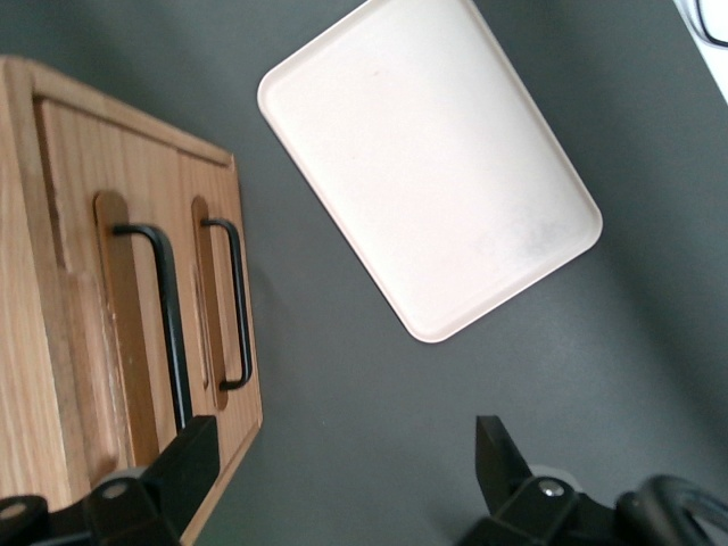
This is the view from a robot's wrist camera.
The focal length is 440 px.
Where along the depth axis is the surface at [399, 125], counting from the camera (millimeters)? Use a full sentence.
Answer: The surface at [399, 125] appears at a camera distance of 519 mm.
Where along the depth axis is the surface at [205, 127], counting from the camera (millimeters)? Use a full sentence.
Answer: The surface at [205, 127] appears at a camera distance of 526 mm.
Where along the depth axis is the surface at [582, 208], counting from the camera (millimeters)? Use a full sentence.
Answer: The surface at [582, 208] appears at a camera distance of 521 mm.
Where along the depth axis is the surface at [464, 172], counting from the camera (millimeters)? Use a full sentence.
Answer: The surface at [464, 172] appears at a camera distance of 523 mm.
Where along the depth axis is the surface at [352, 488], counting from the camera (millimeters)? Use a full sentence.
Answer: The surface at [352, 488] appears at a camera distance of 581 mm.
